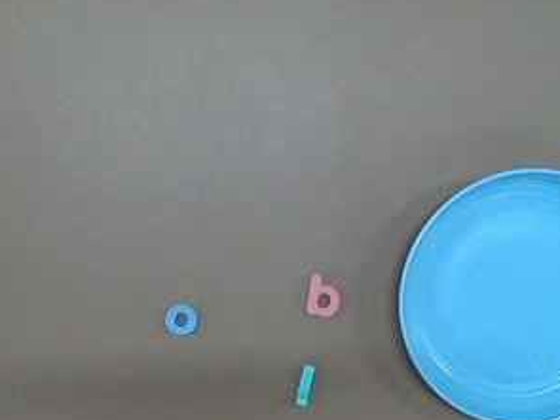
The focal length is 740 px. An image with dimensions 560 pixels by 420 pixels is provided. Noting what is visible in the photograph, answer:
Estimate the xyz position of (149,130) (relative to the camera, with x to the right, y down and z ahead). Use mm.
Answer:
(-102, -61, 577)

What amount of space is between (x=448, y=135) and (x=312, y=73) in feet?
0.38

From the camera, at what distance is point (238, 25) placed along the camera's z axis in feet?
1.91

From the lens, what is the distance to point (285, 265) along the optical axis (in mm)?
584

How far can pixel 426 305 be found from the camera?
0.58 metres

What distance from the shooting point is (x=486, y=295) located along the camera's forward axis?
0.59 metres

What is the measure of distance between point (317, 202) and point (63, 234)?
202 millimetres

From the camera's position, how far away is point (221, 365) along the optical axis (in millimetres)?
580

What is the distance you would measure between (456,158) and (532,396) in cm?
19.7

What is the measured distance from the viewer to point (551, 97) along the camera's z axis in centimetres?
59.8

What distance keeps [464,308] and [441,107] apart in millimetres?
157

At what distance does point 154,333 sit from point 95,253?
0.258ft

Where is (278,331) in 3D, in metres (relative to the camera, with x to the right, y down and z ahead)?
(-0.002, 0.097, 0.583)

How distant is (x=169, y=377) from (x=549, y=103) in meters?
0.36

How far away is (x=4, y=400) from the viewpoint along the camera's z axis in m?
0.57

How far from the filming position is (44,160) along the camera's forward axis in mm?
571

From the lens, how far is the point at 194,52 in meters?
0.58

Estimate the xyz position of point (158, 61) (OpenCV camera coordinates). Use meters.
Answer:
(-0.094, -0.113, 0.577)
